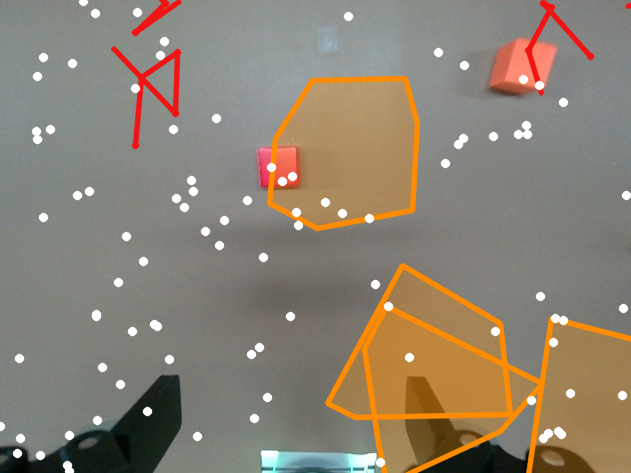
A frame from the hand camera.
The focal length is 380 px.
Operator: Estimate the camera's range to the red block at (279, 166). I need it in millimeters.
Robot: About 482 mm.
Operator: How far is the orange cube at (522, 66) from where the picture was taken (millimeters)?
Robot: About 453 mm.
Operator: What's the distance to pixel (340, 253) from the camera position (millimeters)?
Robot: About 553 mm.
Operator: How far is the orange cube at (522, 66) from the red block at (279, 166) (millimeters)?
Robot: About 318 mm.
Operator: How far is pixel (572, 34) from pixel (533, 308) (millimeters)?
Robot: About 379 mm.
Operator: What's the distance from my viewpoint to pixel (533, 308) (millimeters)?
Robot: About 576 mm.
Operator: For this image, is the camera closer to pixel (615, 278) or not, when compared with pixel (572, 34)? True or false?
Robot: False.
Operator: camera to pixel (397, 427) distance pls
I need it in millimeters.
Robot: About 629 mm.
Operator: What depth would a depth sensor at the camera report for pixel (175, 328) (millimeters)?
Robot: About 580 mm.
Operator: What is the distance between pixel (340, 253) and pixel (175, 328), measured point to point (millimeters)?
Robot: About 277 mm.
